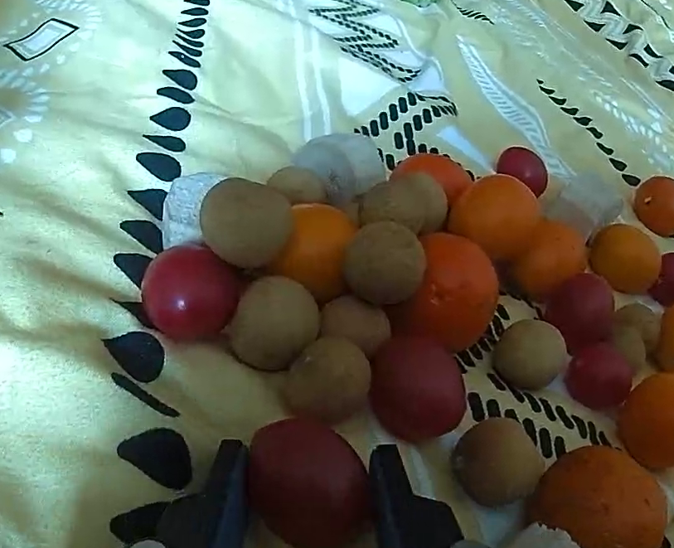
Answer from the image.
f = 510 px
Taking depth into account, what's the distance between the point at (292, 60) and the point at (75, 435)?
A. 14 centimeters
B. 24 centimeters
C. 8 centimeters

B. 24 centimeters

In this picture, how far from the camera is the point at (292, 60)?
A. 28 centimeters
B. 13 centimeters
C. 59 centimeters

A. 28 centimeters

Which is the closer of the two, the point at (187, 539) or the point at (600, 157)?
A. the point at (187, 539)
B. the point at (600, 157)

A. the point at (187, 539)

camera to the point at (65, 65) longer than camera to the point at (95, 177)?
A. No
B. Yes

B. Yes

